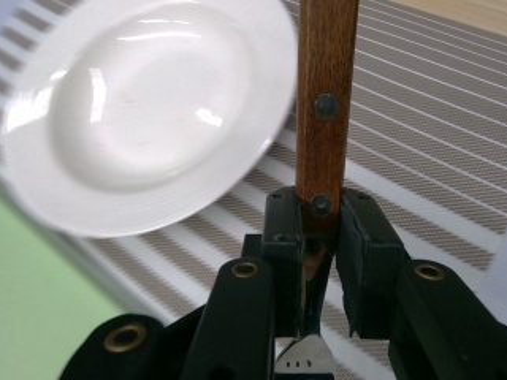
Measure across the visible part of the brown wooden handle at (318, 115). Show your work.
True span: about 1.1 cm
Edge pixels: (298, 114), (347, 117)
Apparent span = sqrt((347 - 298)^2 + (117 - 114)^2) = 49 px
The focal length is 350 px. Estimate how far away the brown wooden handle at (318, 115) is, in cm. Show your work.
Depth = focal length * true span / apparent span = 350 * 1.1 / 49 = 7.9 cm
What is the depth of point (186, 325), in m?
0.06
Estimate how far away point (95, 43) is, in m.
0.27
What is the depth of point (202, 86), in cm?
25.0
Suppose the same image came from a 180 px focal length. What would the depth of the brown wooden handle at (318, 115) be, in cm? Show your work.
Depth = focal length * true span / apparent span = 180 * 1.1 / 49 = 4.0 cm
